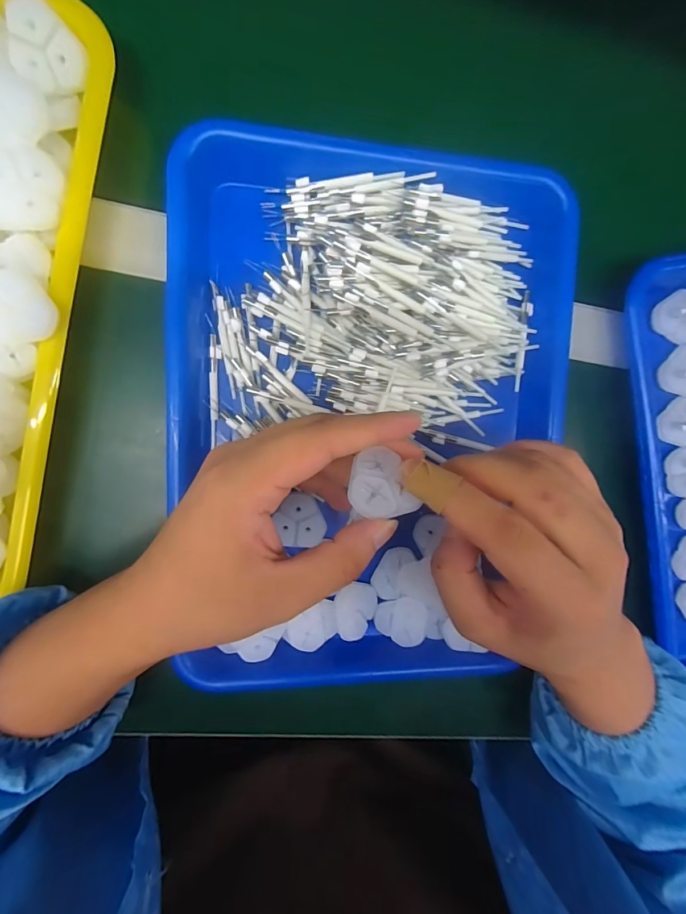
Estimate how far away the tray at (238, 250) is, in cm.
24.9
